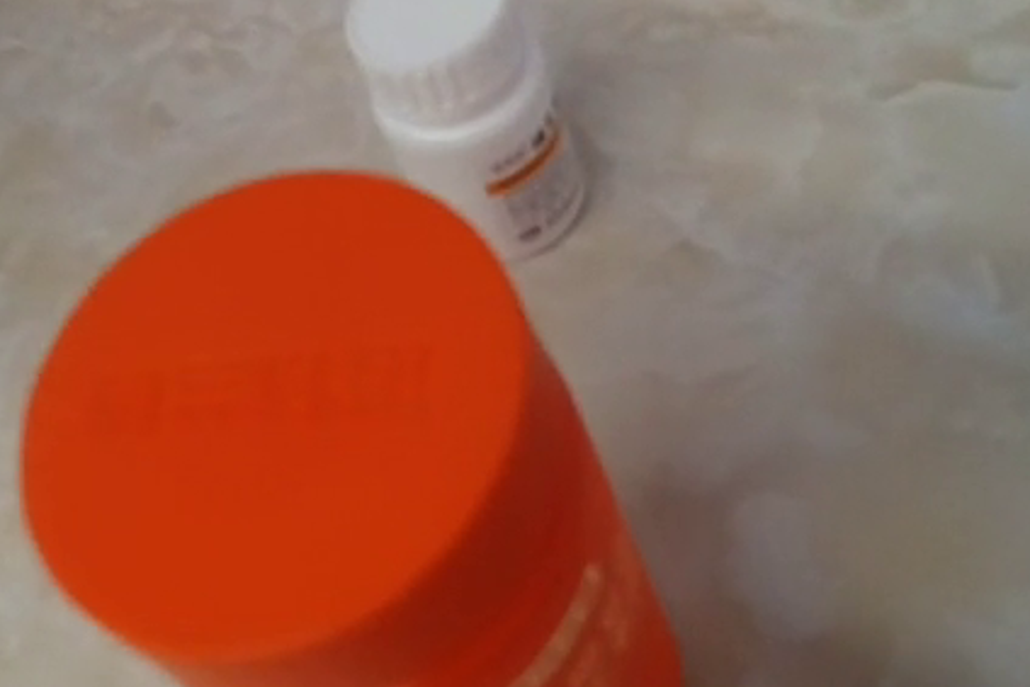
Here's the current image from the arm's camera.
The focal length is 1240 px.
- How wide do my fingers need to spread to hold the lid at column 290, row 481? Roughly is fine. Write numbers in words.
- Forty-eight millimetres
- Tell me which of the lid at column 290, row 481 and the small white bottle at column 443, row 40 is more distant from the lens.
- The small white bottle
- Can you estimate how far the lid at column 290, row 481 is from the small white bottle at column 443, row 40? Roughly is fine. Write numbers in words.
- One hundred thirteen millimetres
